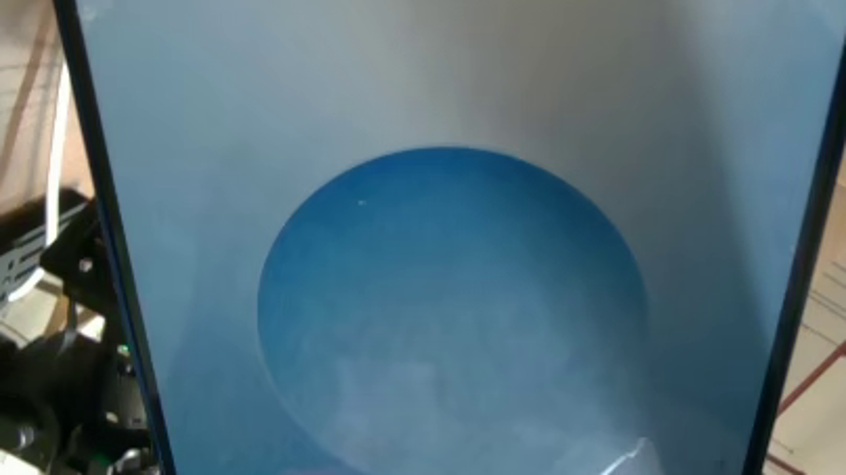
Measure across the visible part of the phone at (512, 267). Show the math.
Physical size: about 7.5 cm
Endpoints: (118, 267), (811, 267)
Size in pixels = 811 - 118 = 693 px
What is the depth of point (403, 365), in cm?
7.8
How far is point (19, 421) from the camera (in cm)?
44.6
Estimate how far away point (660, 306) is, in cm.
7.4
